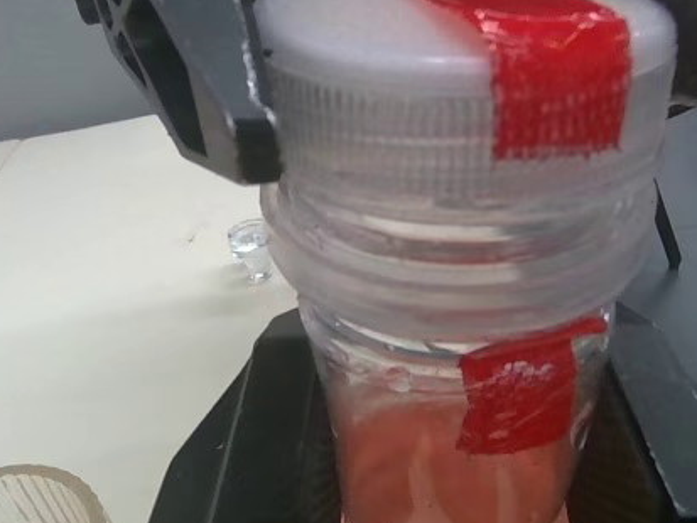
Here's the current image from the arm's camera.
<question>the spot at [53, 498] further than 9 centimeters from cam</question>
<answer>Yes</answer>
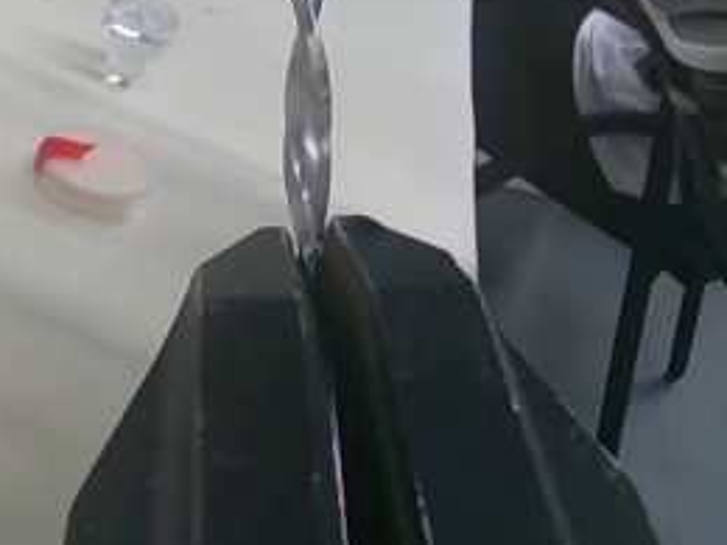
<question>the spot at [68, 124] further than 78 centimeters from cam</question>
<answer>No</answer>
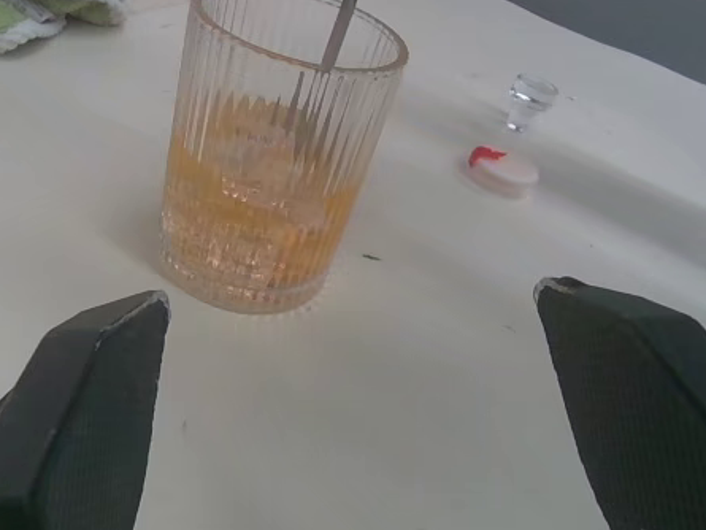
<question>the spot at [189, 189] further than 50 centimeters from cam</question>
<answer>No</answer>
